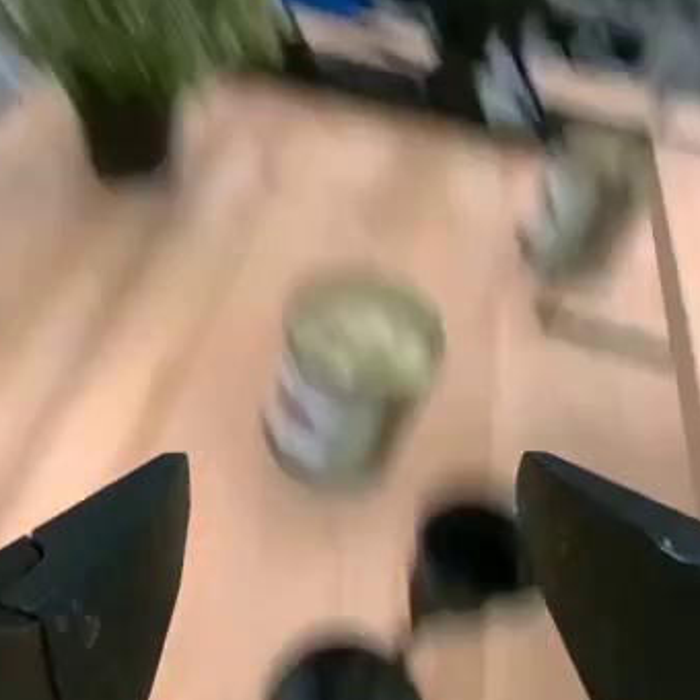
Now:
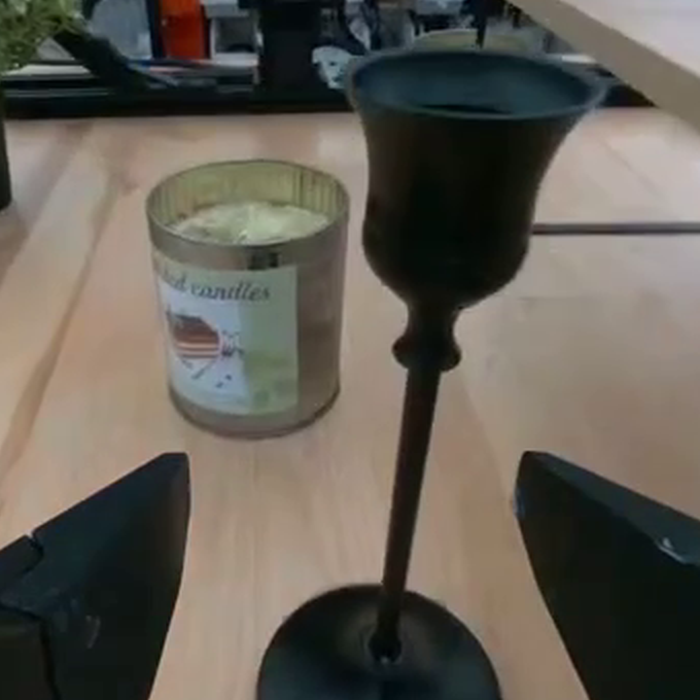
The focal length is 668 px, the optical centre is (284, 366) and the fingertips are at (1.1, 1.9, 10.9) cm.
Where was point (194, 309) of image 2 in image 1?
[298, 391]
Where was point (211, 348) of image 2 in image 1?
[302, 420]
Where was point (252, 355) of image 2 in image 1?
[332, 442]
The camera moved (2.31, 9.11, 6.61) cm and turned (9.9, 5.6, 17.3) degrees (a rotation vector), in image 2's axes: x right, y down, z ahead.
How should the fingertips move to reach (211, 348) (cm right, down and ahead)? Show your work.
In image 1: (302, 420)
Lens distortion: small
With the camera's turn undone = (302, 420) rotated by (-9.9, -5.6, -17.3) degrees = (270, 539)
Shift in y = 539 − 348 = 191 px
Pixels from centre = 539 − 366 = 173 px
Depth = (focal length × move down − pixels from centre × move ahead) ÷ shift = (668 × 9.11 − 173 × 6.61) ÷ 191 = (6085.48 − 1143.53) ÷ 191 = 4941.95 ÷ 191 = 25.9 cm
Right of the camera = (x − centre x) × depth ÷ focal length = (211 − 284) × 25.9 ÷ 668 = -2.8 cm
Down from the camera = (y − centre y) × depth ÷ focal length = (348 − 366) × 25.9 ÷ 668 = -0.7 cm
From the fingertips = (right, down, depth) − fingertips = (-2.8, -0.7, 25.9) − (1.1, 1.9, 10.9) = (-3.9, -2.6, 15.0) cm
Between the fingers? no
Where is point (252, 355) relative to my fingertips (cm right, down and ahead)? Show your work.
In image 1: (332, 442)
Lens distortion: small
With the camera's turn undone = (332, 442) rotated by (-9.9, -5.6, -17.3) degrees = (307, 552)
Shift in y = 552 − 355 = 197 px
Pixels from centre = 552 − 366 = 186 px
Depth = (focal length × move down − pixels from centre × move ahead) ÷ shift = (668 × 9.11 − 186 × 6.61) ÷ 197 = (6085.48 − 1229.46) ÷ 197 = 4856.02 ÷ 197 = 24.6 cm
Right of the camera = (x − centre x) × depth ÷ focal length = (252 − 284) × 24.6 ÷ 668 = -1.2 cm
Down from the camera = (y − centre y) × depth ÷ focal length = (355 − 366) × 24.6 ÷ 668 = -0.4 cm
From the fingertips = (right, down, depth) − fingertips = (-1.2, -0.4, 24.6) − (1.1, 1.9, 10.9) = (-2.3, -2.3, 13.7) cm
Between the fingers? no
